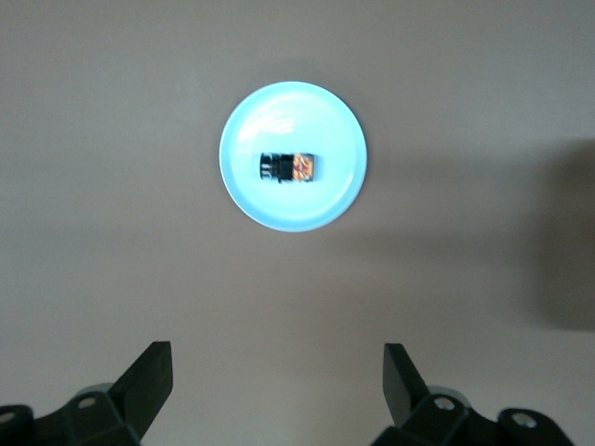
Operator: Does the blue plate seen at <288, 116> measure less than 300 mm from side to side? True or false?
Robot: true
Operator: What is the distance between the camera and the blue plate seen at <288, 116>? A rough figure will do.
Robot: 46 cm
